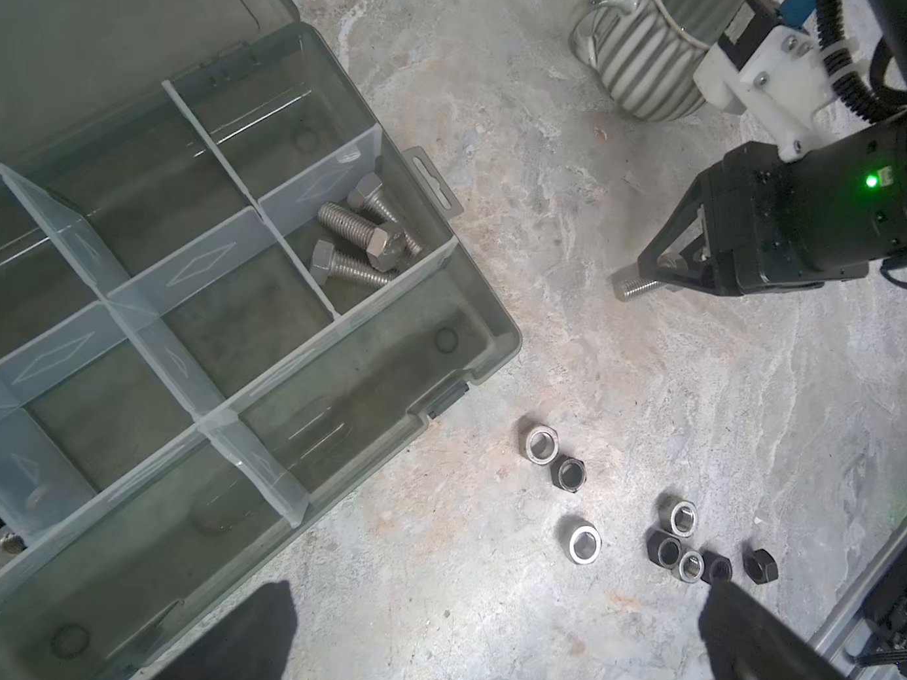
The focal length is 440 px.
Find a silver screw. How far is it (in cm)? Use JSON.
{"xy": [373, 238], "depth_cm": 24.3}
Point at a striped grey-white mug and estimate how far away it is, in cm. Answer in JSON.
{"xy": [653, 12], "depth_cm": 25.4}
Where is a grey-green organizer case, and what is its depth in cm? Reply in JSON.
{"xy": [51, 355], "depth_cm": 19.6}
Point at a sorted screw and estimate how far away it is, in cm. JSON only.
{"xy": [365, 197], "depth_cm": 25.4}
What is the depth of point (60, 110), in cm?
23.3
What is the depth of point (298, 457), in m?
0.255
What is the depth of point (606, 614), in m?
0.305
